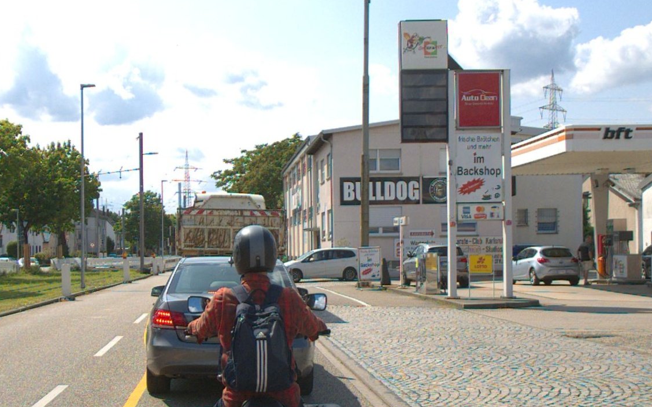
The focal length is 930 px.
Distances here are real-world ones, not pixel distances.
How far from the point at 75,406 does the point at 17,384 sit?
204cm

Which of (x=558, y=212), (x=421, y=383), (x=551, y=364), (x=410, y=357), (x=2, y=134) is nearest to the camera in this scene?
(x=421, y=383)

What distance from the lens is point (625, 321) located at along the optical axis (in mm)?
19027

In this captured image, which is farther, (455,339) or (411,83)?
(411,83)

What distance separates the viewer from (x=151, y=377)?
37.3 ft

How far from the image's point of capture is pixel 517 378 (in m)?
10.9

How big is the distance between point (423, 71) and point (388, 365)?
48.1 feet

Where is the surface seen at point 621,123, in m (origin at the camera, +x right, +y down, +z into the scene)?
(9.00, -2.30, 29.62)

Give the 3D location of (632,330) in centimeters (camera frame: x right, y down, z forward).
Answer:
(531, 212, 1666)

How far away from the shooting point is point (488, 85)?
2627 centimetres

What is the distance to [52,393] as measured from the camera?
32.7 feet

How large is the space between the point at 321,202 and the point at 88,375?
1752 inches

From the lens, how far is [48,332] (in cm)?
1773

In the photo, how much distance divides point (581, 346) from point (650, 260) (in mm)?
20932

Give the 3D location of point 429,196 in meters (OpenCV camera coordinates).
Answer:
(5.49, -0.34, 50.54)

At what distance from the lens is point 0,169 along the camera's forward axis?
56.7 meters

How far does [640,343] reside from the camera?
570 inches

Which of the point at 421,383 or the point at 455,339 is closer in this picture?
the point at 421,383

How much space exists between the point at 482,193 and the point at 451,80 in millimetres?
3088

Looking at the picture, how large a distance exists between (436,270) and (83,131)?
19411 millimetres

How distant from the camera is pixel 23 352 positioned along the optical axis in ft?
46.8

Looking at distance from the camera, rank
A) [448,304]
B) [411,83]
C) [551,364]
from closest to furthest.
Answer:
1. [551,364]
2. [448,304]
3. [411,83]

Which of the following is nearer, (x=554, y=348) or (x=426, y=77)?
(x=554, y=348)
